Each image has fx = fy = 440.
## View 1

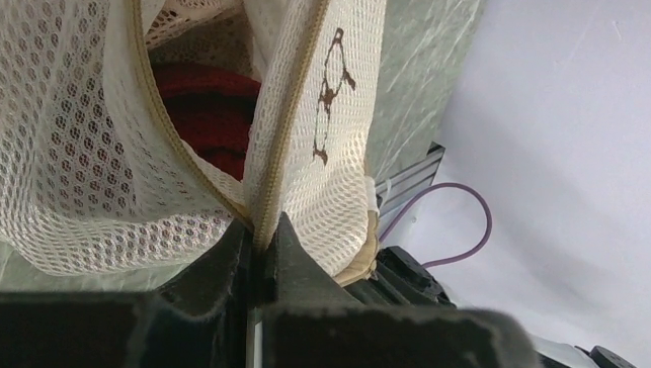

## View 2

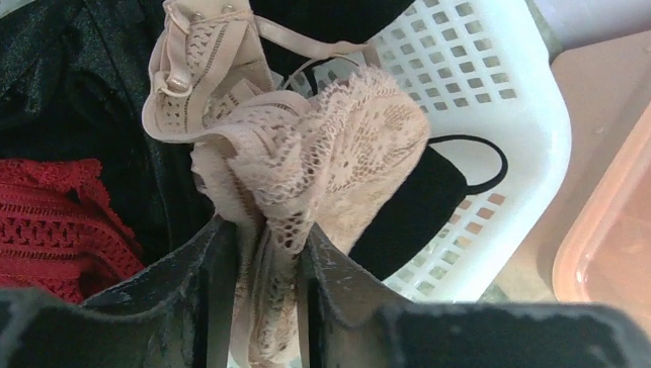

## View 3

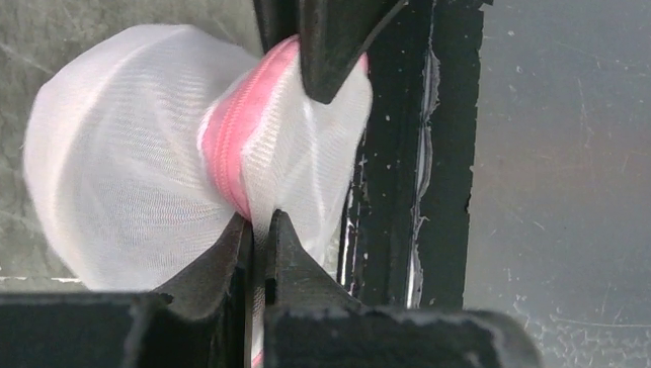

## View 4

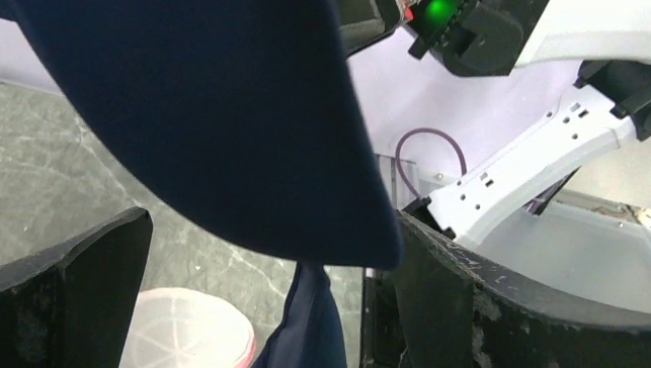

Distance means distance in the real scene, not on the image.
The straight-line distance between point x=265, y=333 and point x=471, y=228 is 25.5 centimeters.
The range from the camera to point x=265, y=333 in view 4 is 50.3 centimeters.
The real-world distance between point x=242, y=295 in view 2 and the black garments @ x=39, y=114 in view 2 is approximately 11.2 centimeters.
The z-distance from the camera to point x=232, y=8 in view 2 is 14.0 centimeters.
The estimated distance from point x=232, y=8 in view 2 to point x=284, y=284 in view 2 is 9.0 centimeters.
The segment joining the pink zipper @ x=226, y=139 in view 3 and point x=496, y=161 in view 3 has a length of 35.1 centimeters.
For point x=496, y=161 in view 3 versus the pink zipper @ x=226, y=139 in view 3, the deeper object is point x=496, y=161 in view 3.
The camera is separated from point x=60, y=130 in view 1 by 13.0 centimeters.
